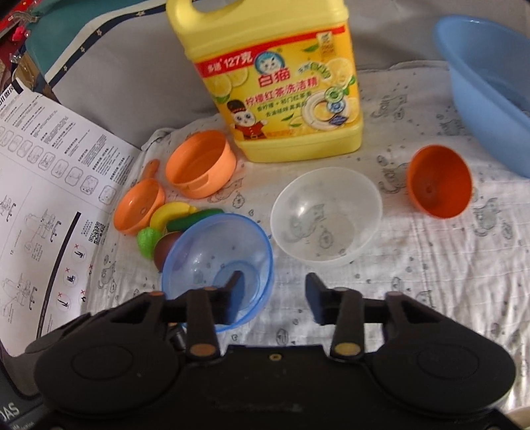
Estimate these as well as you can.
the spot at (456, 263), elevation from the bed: 0 millimeters
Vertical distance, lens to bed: 207 millimeters
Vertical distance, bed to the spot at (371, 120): 0 millimeters
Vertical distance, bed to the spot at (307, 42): 132 millimeters
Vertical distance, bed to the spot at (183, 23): 183 millimeters
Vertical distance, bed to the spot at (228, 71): 124 millimeters
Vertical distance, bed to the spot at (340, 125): 40 millimeters
